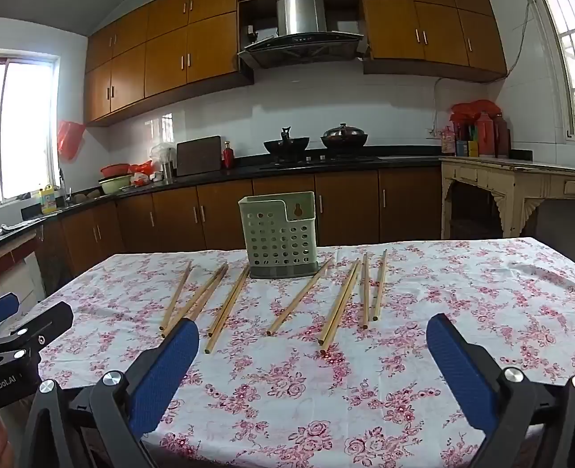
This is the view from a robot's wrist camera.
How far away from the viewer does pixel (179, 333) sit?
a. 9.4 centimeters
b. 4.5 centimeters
a
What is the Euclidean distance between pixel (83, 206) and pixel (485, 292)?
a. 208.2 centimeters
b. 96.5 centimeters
a
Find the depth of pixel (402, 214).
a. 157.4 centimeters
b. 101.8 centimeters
a
